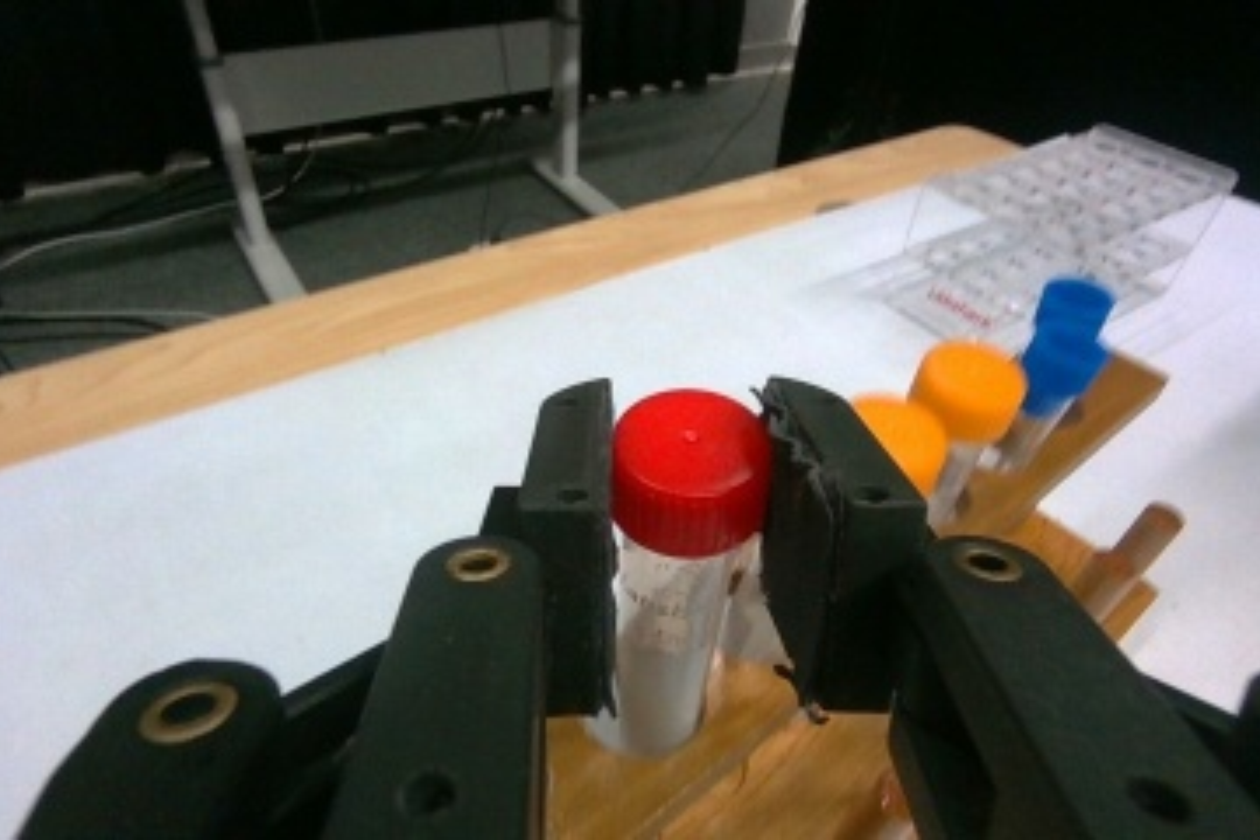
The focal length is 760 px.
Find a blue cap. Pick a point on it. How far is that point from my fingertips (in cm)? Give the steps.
Where the fingertips would meet: at (680, 471), depth ≈ 11.4 cm
Blue cap: at (1065, 358), depth ≈ 16.9 cm
Ahead = object depth - fingertip depth = 16.9 - 11.4 = 5.5 cm
Right of the fingertips ≈ 9.1 cm
Down from the fingertips ≈ -2.1 cm
Total distance = sqrt(ahead^2 + right^2 + down^2) = sqrt(5.5^2 + 9.1^2 + (-2.1)^2) = 10.8 cm
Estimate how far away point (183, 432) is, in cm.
30.7
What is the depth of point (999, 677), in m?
0.057
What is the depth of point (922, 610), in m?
0.070
